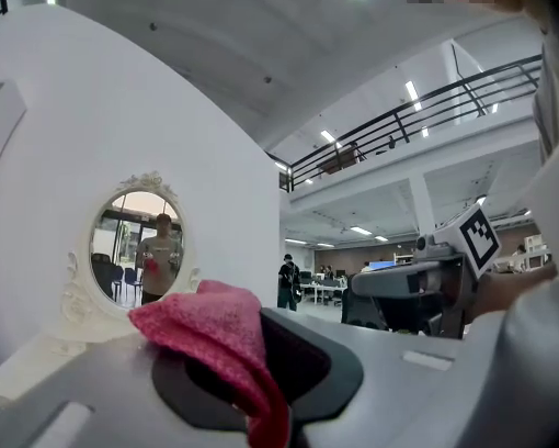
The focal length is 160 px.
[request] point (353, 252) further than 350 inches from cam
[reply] no
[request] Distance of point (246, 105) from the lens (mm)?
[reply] 4496
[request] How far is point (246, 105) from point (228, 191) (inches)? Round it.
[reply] 196
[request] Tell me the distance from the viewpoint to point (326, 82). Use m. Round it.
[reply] 3.48
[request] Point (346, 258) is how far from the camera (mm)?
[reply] 6232
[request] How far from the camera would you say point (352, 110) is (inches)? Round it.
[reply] 176
